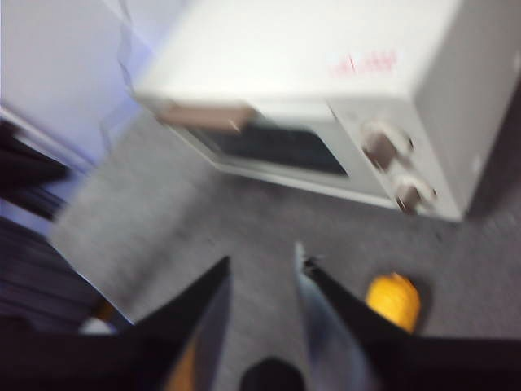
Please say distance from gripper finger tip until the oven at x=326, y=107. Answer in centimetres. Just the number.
16

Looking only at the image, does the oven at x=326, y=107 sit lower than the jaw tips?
no

